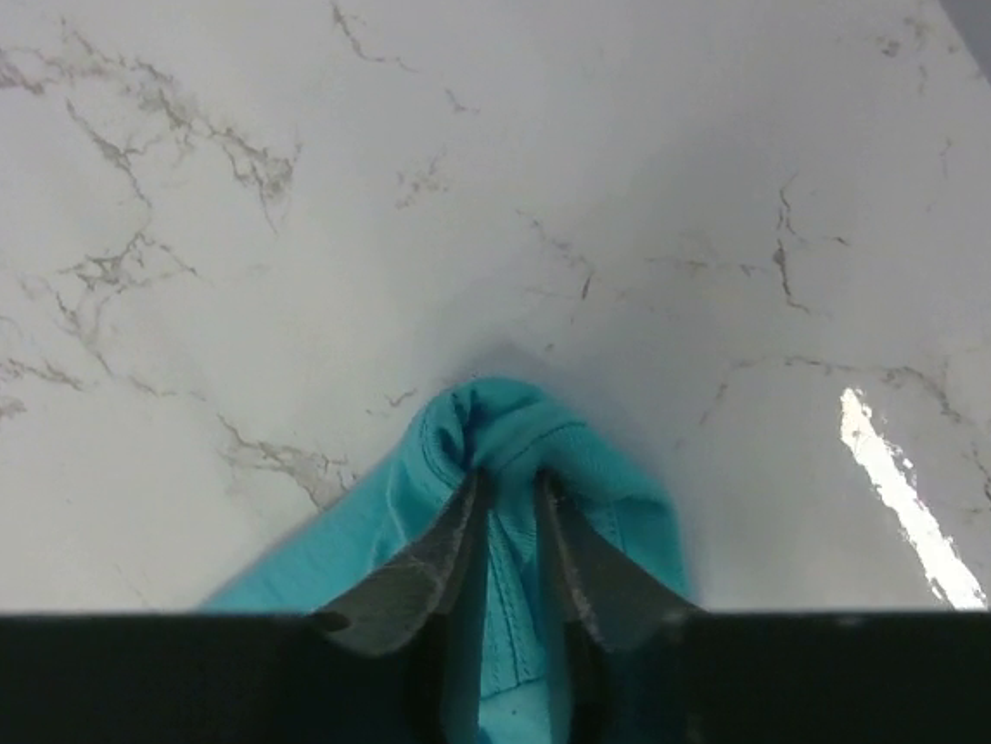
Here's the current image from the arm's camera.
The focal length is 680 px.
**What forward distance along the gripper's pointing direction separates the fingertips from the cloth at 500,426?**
1.2 centimeters forward.

